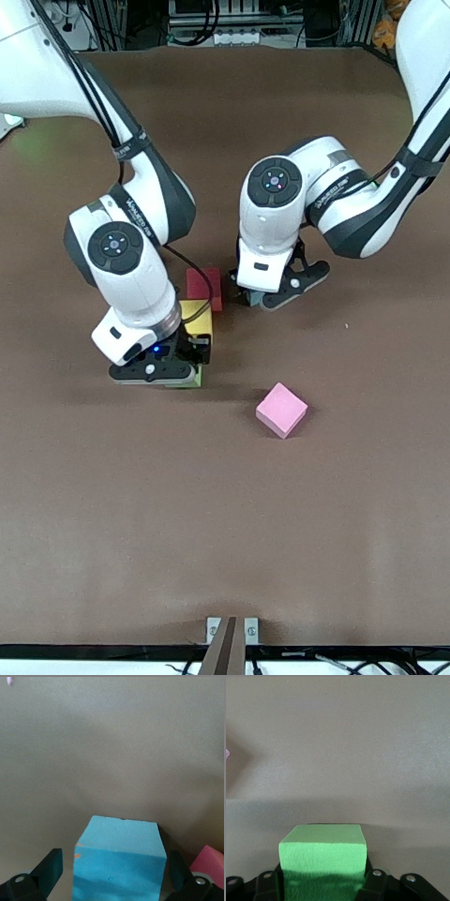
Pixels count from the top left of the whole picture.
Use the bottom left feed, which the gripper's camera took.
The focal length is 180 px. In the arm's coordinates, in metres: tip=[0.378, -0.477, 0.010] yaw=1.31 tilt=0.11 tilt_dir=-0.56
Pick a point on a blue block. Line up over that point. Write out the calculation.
Blue block: at (117, 863)
Going straight down, the gripper lands at: (116, 859)
Gap right in the image ≈ 0.005 m
Gap up in the image ≈ 0.022 m (measured parallel to the ground, though from here the point appears below the landing spot)
Image right, in the arm's axes = (cos(yaw), sin(yaw)) = (cos(1.31), sin(1.31)) = (0.258, 0.966)
Image up, in the arm's axes = (-sin(yaw), cos(yaw)) = (-0.966, 0.258)
Move = gap right × image right + gap up × image up = 0.005 × (0.258, 0.966) + 0.022 × (-0.966, 0.258) = (-0.020, 0.011) m
Target = tip + move = (0.378, -0.477) + (-0.020, 0.011) = (0.358, -0.466) m
Distance to move = √((-0.020)² + 0.011²) = 0.023 m
Already lined up (within 0.02 m)? 0.023 ≥ 0.02, so no
